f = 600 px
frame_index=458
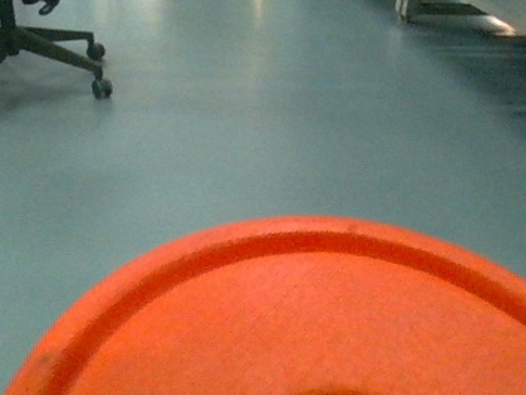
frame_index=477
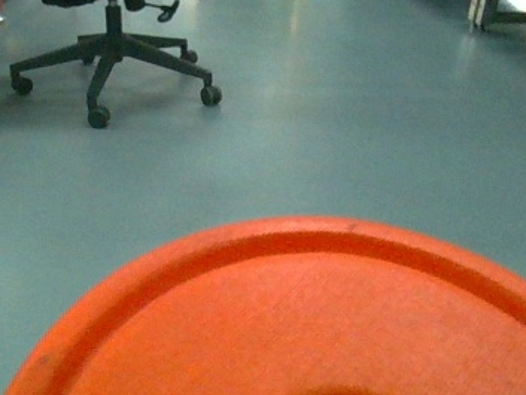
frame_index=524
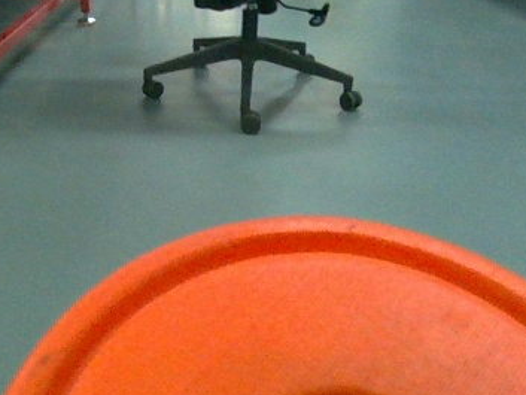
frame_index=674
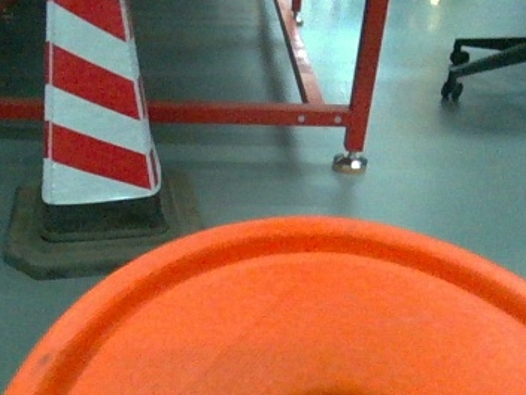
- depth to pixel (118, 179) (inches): 40.6
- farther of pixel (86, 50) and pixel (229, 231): pixel (86, 50)
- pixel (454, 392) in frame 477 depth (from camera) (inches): 4.0
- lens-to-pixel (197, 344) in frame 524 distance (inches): 3.9
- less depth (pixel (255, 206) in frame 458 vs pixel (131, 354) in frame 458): pixel (131, 354) in frame 458
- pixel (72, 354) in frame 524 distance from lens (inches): 3.8
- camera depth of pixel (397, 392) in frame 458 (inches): 4.0
